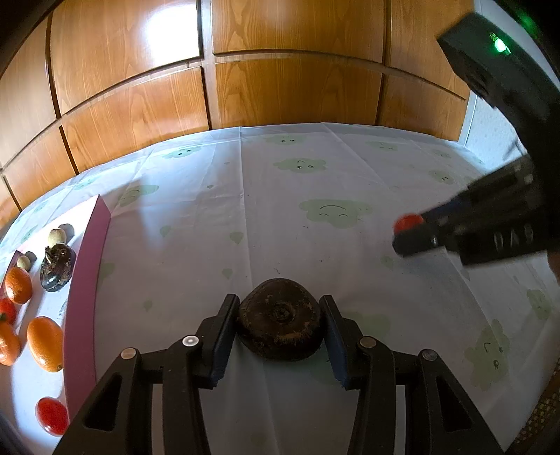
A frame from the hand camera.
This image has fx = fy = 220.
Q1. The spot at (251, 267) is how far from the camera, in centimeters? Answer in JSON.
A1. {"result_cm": 14.3}

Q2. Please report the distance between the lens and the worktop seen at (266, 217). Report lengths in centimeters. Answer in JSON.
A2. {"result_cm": 18.2}

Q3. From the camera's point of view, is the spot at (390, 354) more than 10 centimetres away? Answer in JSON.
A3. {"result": false}

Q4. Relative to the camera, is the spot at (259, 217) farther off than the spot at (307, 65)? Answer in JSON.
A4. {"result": false}

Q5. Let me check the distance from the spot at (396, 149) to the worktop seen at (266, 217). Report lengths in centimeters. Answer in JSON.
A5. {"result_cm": 30.5}

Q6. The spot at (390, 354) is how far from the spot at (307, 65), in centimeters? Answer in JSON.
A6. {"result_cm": 46.7}

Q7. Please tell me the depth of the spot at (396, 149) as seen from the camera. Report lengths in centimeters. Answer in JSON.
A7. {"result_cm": 32.2}

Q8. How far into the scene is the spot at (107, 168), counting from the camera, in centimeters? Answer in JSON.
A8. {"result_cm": 29.3}

